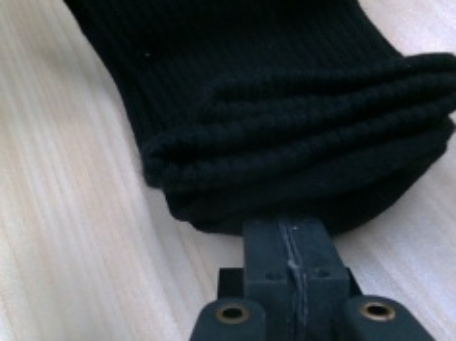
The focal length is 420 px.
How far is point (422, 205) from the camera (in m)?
0.12
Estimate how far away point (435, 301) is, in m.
0.11
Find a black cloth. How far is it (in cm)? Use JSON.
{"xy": [289, 118], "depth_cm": 9.1}
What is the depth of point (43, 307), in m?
0.12
